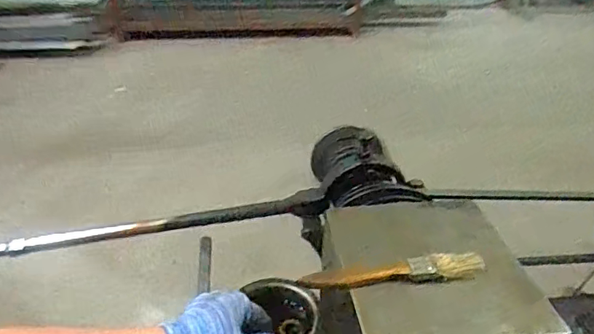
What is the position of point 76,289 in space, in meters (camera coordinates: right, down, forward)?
(-0.304, 0.169, 0.679)

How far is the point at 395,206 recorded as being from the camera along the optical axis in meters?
0.49

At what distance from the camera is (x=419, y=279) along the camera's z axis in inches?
15.82

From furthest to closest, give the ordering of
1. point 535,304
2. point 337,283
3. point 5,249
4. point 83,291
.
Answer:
point 83,291 > point 5,249 > point 535,304 > point 337,283

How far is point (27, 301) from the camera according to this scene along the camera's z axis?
26.50 inches

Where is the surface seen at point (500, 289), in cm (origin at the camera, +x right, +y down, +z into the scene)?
(21.2, 12.8, 51.2)

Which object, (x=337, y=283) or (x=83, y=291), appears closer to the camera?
(x=337, y=283)

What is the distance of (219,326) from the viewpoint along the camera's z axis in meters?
0.50

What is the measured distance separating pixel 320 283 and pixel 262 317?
0.595ft

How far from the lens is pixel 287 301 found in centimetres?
73.5

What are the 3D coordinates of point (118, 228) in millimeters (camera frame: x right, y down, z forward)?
(-224, 78, 618)

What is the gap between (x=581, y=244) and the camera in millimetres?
659

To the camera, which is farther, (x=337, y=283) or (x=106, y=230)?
(x=106, y=230)

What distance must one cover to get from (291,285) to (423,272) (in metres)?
0.37

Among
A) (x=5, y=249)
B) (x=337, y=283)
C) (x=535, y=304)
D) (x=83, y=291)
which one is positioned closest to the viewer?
(x=337, y=283)

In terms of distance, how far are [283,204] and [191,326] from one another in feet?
0.64

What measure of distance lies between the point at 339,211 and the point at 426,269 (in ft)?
0.38

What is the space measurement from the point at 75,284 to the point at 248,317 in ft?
0.96

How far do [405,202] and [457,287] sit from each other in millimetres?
110

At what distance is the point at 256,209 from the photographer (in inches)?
24.86

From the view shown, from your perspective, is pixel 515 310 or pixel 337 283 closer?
pixel 337 283

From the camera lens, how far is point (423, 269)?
40.4cm

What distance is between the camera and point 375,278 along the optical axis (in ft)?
1.31
